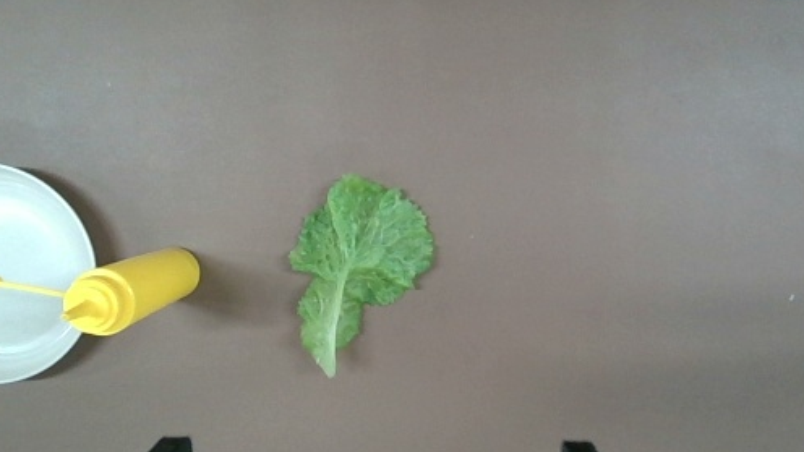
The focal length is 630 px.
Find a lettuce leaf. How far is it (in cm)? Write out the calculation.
Position in the image: (357, 263)
Endpoints: (300, 317), (408, 196)
Apparent size = sqrt((408 - 300)^2 + (317 - 196)^2) = 162 px
Real size ≈ 14.5 cm
Depth = focal length * real size / apparent size = 630 * 14.5 / 162 = 56.4 cm
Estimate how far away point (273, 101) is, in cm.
56.3
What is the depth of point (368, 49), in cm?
55.9
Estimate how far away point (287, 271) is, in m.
0.574
